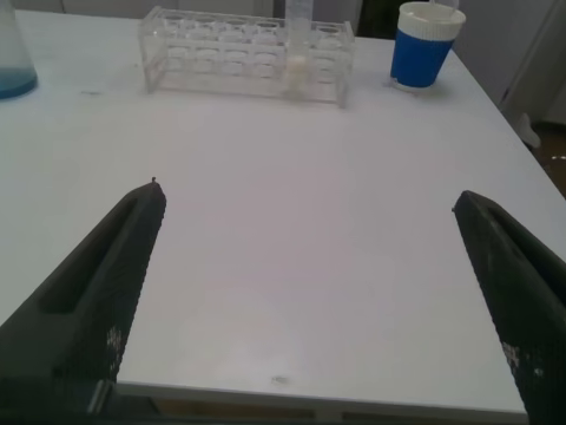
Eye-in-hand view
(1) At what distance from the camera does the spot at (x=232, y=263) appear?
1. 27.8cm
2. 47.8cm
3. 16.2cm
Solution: 1.
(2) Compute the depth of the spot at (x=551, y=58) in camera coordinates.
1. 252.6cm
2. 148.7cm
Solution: 2.
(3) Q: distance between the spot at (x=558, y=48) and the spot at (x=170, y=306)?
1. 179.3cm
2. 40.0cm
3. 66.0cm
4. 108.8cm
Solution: 1.
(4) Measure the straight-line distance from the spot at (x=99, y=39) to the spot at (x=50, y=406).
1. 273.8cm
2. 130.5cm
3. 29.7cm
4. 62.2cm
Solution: 4.
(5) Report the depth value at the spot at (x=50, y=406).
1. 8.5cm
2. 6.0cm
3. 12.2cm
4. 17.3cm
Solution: 2.
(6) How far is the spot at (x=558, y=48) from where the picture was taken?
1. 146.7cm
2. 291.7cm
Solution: 1.
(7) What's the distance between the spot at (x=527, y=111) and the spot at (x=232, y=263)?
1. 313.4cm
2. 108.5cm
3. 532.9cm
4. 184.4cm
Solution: 4.
